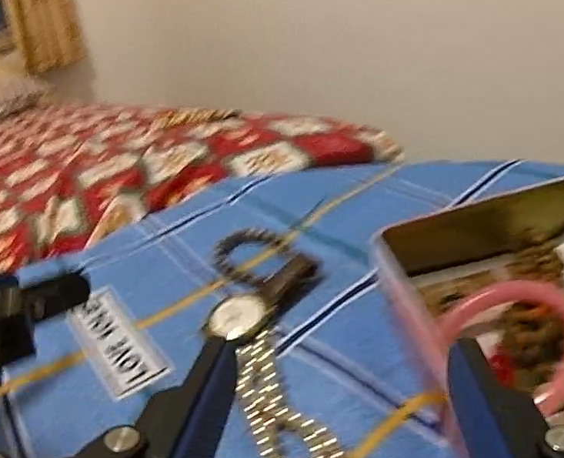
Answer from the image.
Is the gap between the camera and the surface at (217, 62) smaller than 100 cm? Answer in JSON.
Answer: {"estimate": false}
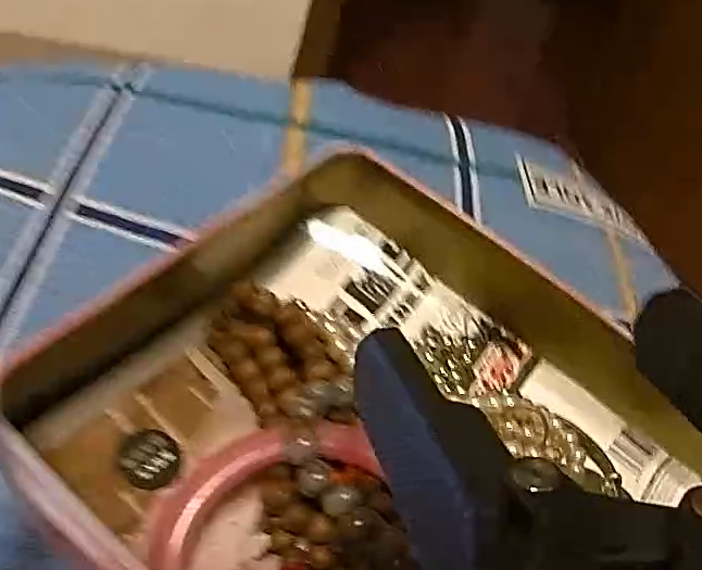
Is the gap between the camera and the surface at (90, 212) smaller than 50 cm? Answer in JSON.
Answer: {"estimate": true}
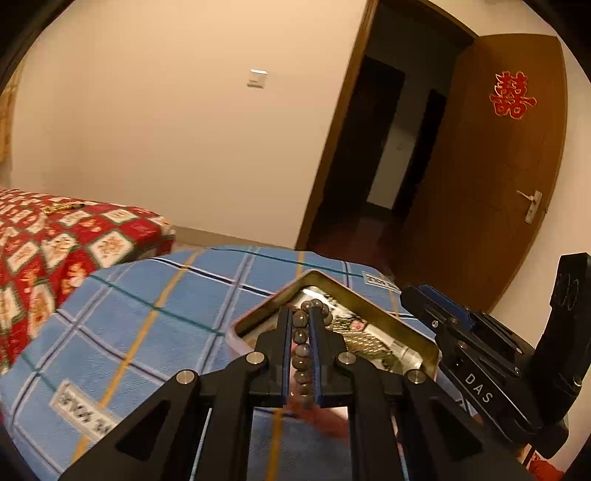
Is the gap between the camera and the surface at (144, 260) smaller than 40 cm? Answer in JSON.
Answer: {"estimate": true}
